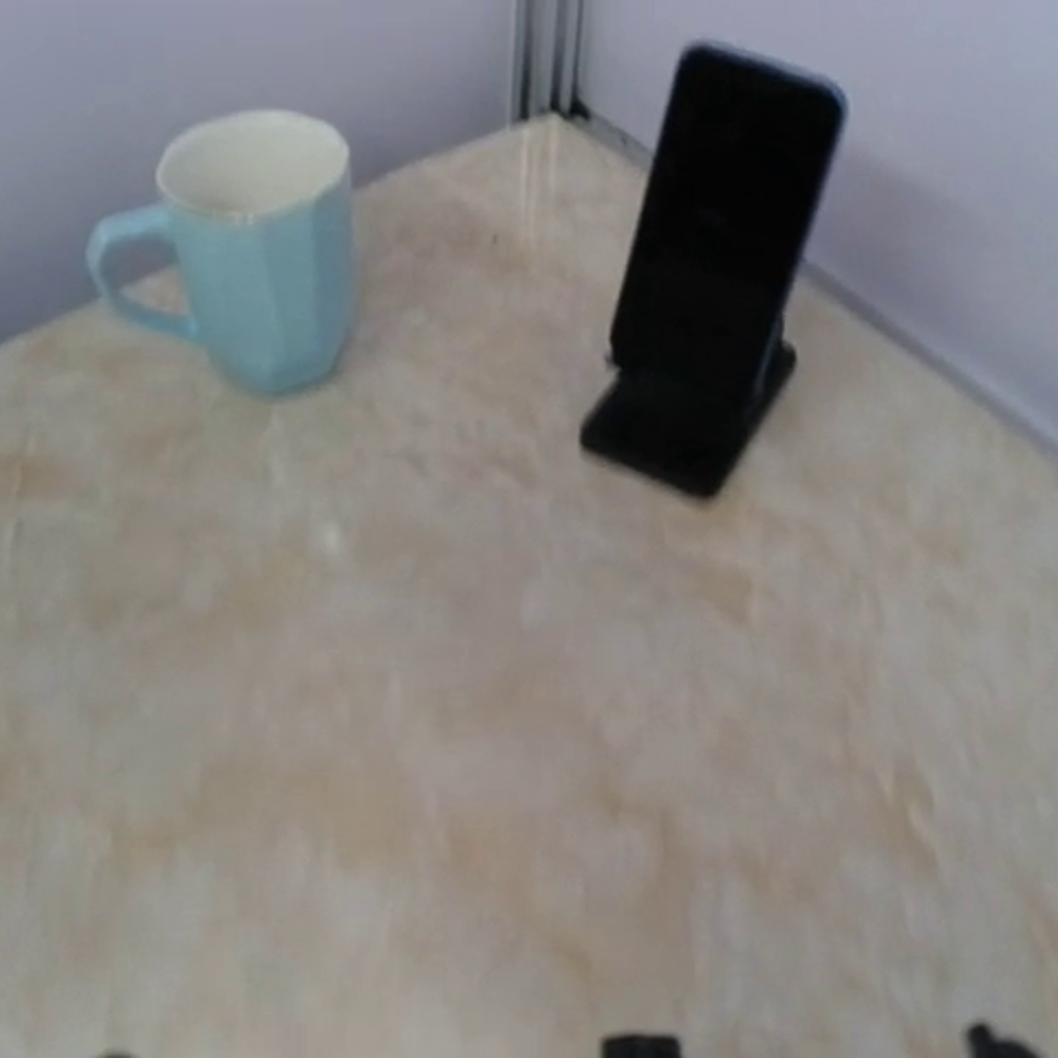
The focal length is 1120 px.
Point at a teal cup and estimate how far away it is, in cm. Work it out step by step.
Location: (217, 177)
Edge pixels: (189, 341), (318, 123)
Size in the image = √((318 - 189)² + (341 - 123)²) = 253 px
Physical size ≈ 11.5 cm
Depth = focal length · physical size / size in the image = 1120 · 11.5 / 253 = 50.9 cm
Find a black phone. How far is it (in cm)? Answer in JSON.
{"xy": [752, 126], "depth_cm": 42.3}
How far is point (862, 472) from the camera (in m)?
0.52
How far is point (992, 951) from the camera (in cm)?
37.2
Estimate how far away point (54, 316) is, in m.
0.61
